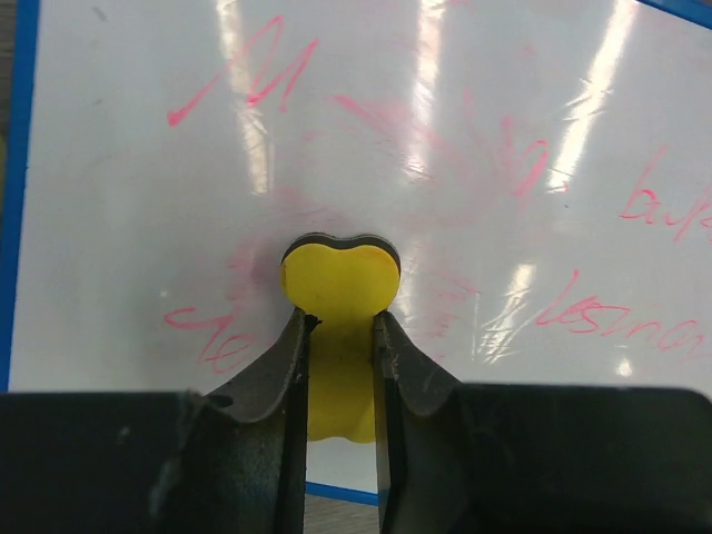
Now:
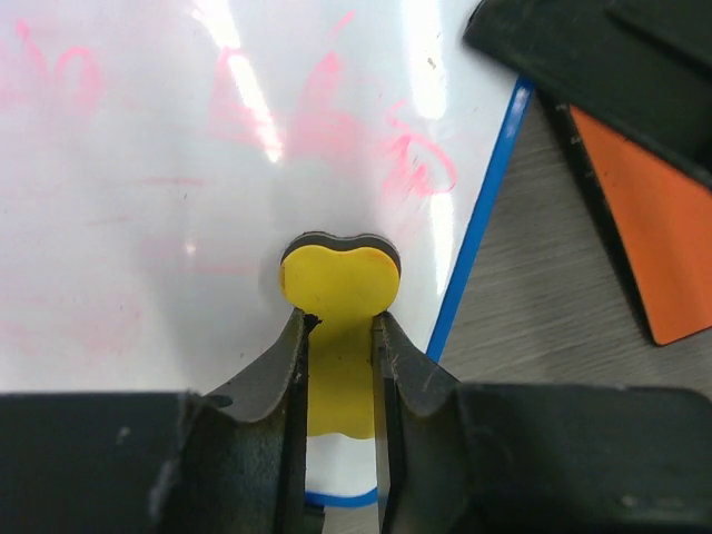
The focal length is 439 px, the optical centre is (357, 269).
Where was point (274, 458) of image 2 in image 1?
on the gripper
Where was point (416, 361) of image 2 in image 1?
on the gripper
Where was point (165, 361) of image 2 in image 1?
[455, 349]
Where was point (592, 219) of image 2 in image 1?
out of view
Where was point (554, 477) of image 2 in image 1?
on the gripper
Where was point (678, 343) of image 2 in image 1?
out of view
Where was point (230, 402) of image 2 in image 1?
on the gripper
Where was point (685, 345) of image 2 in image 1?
out of view
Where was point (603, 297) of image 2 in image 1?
out of view
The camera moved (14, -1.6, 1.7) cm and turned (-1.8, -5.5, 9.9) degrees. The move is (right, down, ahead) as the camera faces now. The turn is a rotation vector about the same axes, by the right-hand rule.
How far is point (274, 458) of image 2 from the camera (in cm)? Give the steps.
In image 1: it moves with the camera, so can't triangulate
Depth ≈ 6.7 cm
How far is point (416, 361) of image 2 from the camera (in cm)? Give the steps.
In image 1: it moves with the camera, so can't triangulate
Depth ≈ 10.3 cm
